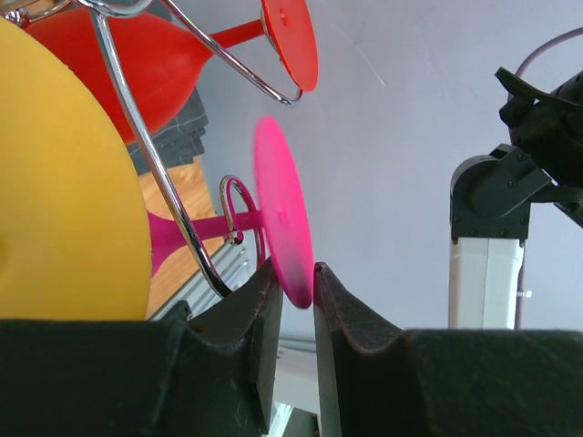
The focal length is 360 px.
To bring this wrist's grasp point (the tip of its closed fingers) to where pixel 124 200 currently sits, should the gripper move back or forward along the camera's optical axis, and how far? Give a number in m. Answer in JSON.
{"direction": "back", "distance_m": 0.067}

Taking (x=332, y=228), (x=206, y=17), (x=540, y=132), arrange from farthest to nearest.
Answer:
(x=332, y=228)
(x=206, y=17)
(x=540, y=132)

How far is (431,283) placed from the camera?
0.667m

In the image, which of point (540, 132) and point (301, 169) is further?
point (301, 169)

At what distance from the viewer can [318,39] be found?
0.541m

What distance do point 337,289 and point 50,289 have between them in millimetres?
72

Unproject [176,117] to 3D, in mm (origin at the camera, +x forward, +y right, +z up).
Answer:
(548, -187, 161)

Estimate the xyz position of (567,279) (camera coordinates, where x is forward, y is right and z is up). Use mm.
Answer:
(575, 443, -95)

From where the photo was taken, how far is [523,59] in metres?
0.464

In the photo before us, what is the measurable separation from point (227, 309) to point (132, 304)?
0.073ft

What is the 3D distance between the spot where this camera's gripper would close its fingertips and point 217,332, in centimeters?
7.9

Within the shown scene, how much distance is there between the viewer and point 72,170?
6.9 centimetres

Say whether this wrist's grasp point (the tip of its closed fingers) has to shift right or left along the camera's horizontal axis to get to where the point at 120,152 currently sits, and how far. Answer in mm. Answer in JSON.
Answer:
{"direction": "left", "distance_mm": 40}

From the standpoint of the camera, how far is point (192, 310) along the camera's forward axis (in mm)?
617

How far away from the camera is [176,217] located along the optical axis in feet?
0.344

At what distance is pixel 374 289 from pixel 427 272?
113mm

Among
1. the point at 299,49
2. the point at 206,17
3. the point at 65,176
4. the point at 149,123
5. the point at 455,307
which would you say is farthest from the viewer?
the point at 206,17

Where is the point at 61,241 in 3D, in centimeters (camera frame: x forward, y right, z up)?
(6.8, -4.6, -0.4)

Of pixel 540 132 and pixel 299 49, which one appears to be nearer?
pixel 299 49

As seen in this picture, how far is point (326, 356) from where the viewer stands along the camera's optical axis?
0.088 m

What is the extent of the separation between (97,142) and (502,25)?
0.546 meters

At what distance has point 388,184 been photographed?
23.97 inches

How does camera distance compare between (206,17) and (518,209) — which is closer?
(518,209)

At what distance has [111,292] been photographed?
0.079 meters

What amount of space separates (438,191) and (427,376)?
1.962 ft

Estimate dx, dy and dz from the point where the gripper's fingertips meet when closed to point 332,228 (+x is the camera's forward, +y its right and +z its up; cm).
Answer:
(53.7, 7.0, 0.5)
